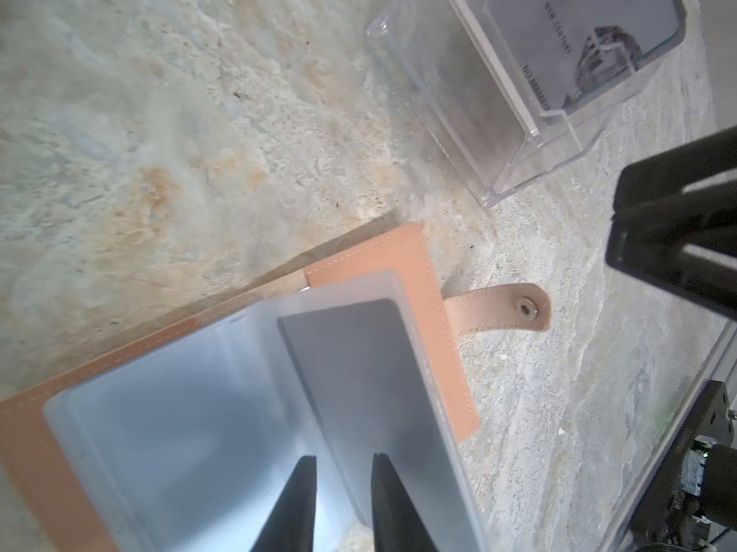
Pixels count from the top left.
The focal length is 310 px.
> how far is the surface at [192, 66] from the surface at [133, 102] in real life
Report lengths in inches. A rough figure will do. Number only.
1
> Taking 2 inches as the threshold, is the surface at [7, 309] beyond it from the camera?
yes
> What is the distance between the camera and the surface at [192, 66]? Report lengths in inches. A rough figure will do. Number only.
4
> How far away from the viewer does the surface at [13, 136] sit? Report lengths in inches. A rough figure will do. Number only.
3
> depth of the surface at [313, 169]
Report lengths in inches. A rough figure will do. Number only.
5
